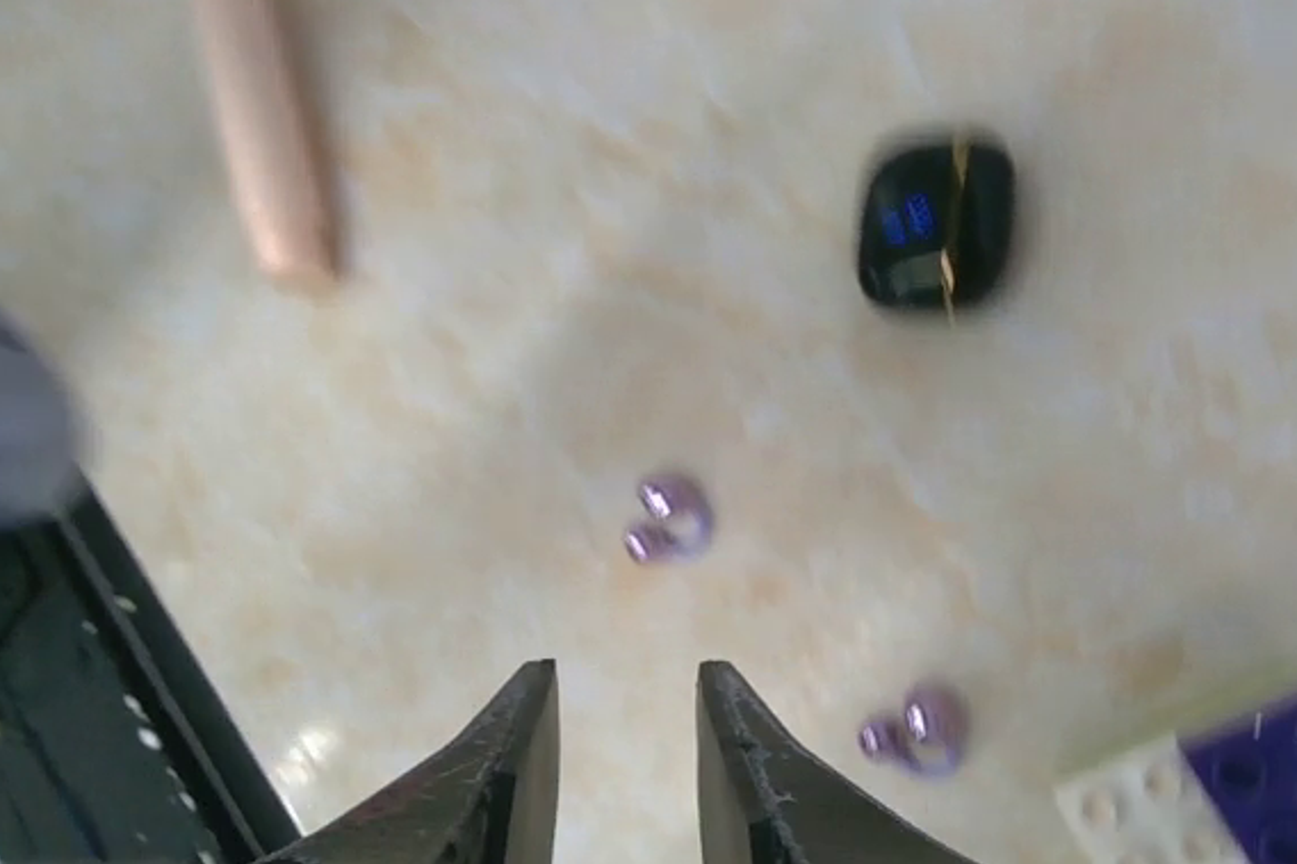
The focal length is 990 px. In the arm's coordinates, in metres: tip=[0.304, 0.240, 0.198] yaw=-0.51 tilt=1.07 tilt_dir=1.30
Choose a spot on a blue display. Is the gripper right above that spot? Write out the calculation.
Blue display: pixel (912, 219)
Spot straight below the gripper: (853, 692)
Gap right in the image ≈ 0.028 m
Gap up in the image ≈ 0.135 m
Image right, in the arm's axes = (cos(yaw), sin(yaw)) = (cos(-0.51), sin(-0.51)) = (0.873, -0.488)
Image up, in the arm's axes = (-sin(yaw), cos(yaw)) = (0.488, 0.873)
Move = gap right · image right + gap up · image up = 0.028 · (0.873, -0.488) + 0.135 · (0.488, 0.873) = (0.090, 0.104) m
Target = tip + move = (0.304, 0.240) + (0.090, 0.104) = (0.394, 0.344) m
Length of the move = √(0.090² + 0.104²) = 0.138 m
Lined up (within 0.02 m)? 0.138 ≥ 0.02, so no
